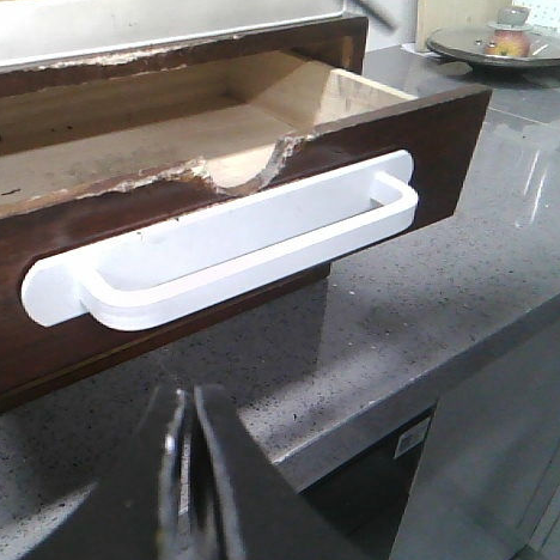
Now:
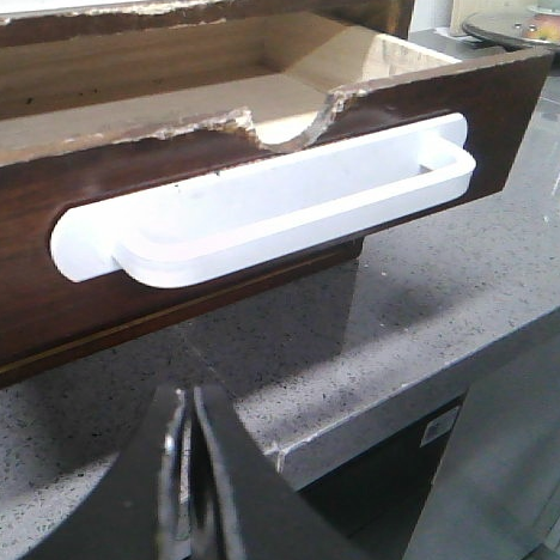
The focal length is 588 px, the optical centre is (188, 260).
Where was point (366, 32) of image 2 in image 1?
[323, 68]
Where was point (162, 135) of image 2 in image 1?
[122, 188]
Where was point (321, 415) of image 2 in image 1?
[292, 435]
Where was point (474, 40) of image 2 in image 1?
[438, 55]
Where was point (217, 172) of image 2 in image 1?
[177, 218]
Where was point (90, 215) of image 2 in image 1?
[57, 265]
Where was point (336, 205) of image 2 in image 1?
[288, 244]
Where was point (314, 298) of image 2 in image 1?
[285, 320]
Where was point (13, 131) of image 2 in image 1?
out of view
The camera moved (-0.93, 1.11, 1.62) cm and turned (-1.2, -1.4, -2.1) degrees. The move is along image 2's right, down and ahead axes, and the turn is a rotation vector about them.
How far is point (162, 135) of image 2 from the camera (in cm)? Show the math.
Same point in image 1: (122, 188)
Lens distortion: small
Without the rotation = (122, 188) rotated by (1.2, 1.4, 2.1) degrees = (139, 174)
Parallax in y = 174 − 135 = 39 px
Pixels from centre = 174 − 260 = -86 px
Depth = (focal length × move down − pixels from centre × move ahead) / parallax = (588 × 1.11 − (-86) × 1.62) / 39 = (652.68 − (-139.32)) / 39 = 792 / 39 = 20.3 cm
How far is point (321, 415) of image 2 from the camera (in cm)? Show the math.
Same point in image 1: (292, 435)
Lens distortion: small
Without the rotation = (292, 435) rotated by (1.2, 1.4, 2.1) degrees = (300, 426)
Parallax in x = 300 − 321 = -21 px
Pixels from centre = 300 − 188 = 112 px
Depth = (focal length × move right − pixels from centre × move ahead) / parallax = (588 × (-0.93) − 112 × 1.62) / (-21) = (-546.84 − 181.44) / (-21) = -728.28 / (-21) = 34.7 cm
